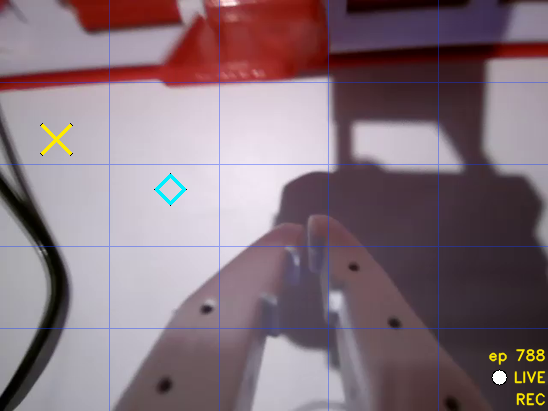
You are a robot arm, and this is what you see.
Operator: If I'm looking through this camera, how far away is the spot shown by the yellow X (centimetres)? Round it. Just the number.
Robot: 10
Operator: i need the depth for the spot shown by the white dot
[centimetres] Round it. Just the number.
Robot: 10
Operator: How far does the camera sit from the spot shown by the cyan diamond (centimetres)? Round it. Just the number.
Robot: 10
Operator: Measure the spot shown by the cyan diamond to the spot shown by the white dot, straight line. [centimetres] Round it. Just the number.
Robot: 12
